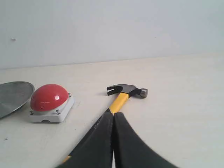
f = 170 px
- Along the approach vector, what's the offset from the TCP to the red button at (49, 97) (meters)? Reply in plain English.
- The axial distance from the jaws to the red button at (49, 97) is 0.270 meters.
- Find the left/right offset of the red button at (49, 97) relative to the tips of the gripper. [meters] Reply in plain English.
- The side-to-side move that centers the gripper on the red button at (49, 97) is 0.146 meters to the left.
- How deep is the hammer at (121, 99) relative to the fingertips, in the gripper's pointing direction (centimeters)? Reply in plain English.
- Along the gripper's pointing direction, the hammer at (121, 99) lies ahead of the fingertips by 28.7 centimeters.
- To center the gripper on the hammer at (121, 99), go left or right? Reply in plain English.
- To line up with the hammer at (121, 99), the gripper must shift right.
